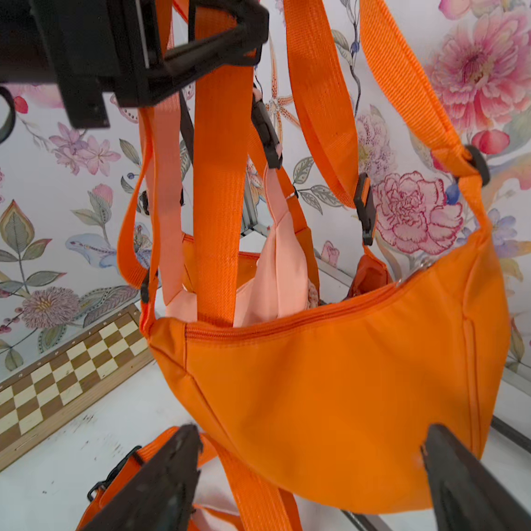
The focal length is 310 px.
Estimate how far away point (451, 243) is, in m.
0.44
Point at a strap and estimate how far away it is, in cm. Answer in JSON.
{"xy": [322, 101], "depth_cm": 25.9}
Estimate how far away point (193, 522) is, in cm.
34.3
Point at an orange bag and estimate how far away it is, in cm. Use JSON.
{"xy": [337, 402], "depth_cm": 18.2}
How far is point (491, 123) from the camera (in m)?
0.34
